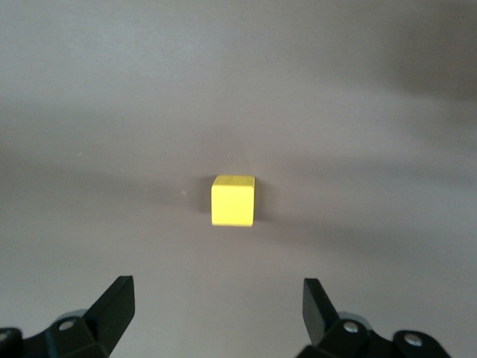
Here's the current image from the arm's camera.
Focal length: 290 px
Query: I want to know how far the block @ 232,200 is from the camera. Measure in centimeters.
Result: The camera is 34.0 cm from the block @ 232,200.
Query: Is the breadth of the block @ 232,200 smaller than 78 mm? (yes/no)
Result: yes
